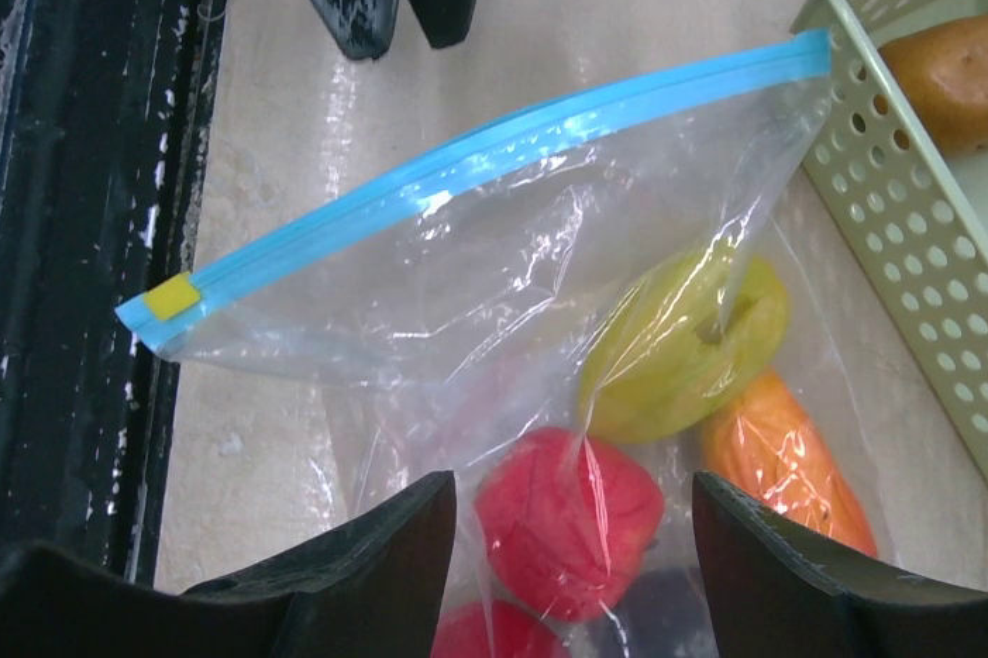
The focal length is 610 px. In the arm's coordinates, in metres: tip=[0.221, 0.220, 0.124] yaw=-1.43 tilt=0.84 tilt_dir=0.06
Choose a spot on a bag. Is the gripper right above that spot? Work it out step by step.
Bag: pixel (603, 236)
Spot straight below the gripper: (556, 453)
Gap right in the picture ≈ 0.015 m
Gap up in the picture ≈ 0.072 m
Picture right, in the arm's axes = (cos(yaw), sin(yaw)) = (cos(-1.43), sin(-1.43)) = (0.140, -0.990)
Picture up, in the arm's axes = (-sin(yaw), cos(yaw)) = (0.990, 0.140)
Move = gap right × picture right + gap up × picture up = 0.015 × (0.140, -0.990) + 0.072 × (0.990, 0.140) = (0.073, -0.005) m
Target = tip + move = (0.221, 0.220) + (0.073, -0.005) = (0.294, 0.215) m
Distance to move = √(0.073² + (-0.005)²) = 0.073 m
Lined up (within 0.02 m)? 0.073 ≥ 0.02, so no
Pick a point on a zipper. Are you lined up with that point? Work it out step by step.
Zipper: pixel (561, 123)
Spot straight below the gripper: (556, 453)
Gap right in the picture ≈ -0.001 m
Gap up in the picture ≈ 0.099 m
Picture right, in the arm's axes = (cos(yaw), sin(yaw)) = (cos(-1.43), sin(-1.43)) = (0.140, -0.990)
Picture up, in the arm's axes = (-sin(yaw), cos(yaw)) = (0.990, 0.140)
Move = gap right × picture right + gap up × picture up = -0.001 × (0.140, -0.990) + 0.099 × (0.990, 0.140) = (0.098, 0.015) m
Target = tip + move = (0.221, 0.220) + (0.098, 0.015) = (0.319, 0.235) m
Distance to move = √(0.098² + 0.015²) = 0.099 m
Lined up (within 0.02 m)? 0.099 ≥ 0.02, so no
